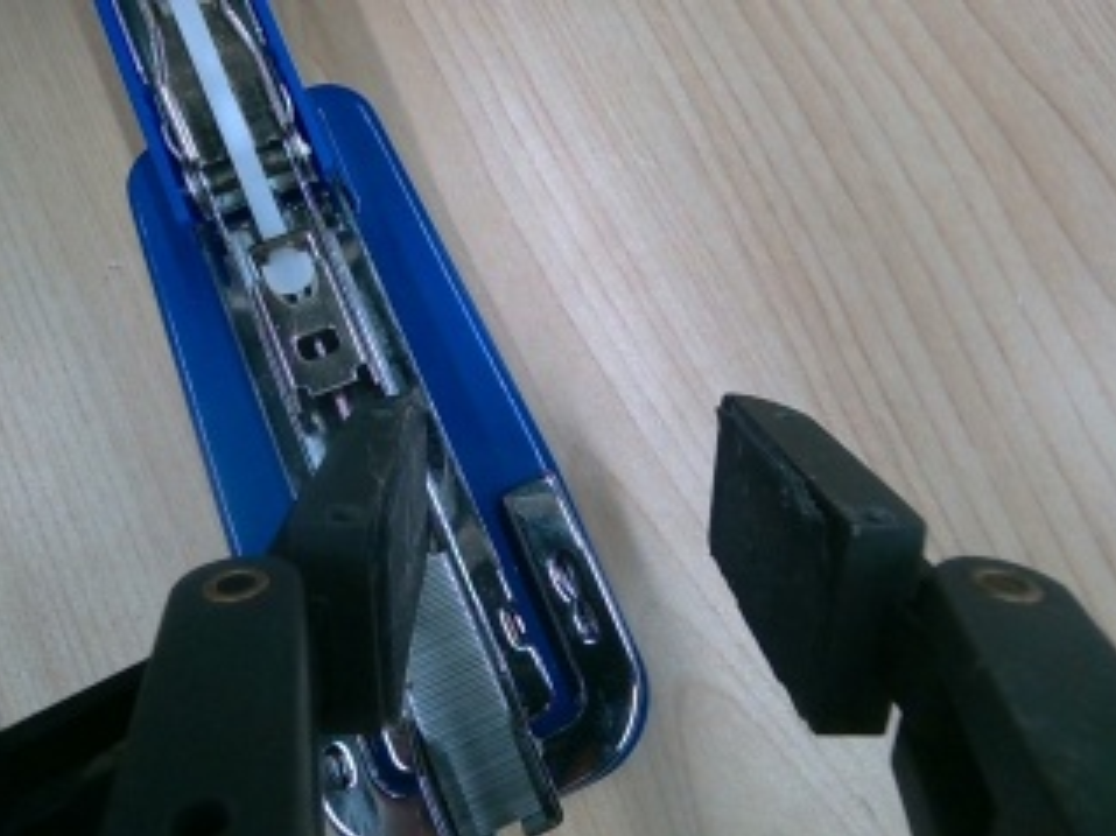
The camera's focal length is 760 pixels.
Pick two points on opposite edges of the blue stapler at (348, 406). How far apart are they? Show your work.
Actual size ~ 5.2 cm
Edge pixels: (203, 457), (494, 355)
Apparent size = sqrt((494 - 203)**2 + (457 - 355)**2) = 308 px
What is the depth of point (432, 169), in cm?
15.2
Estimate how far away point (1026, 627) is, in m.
0.062
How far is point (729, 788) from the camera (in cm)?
13.2
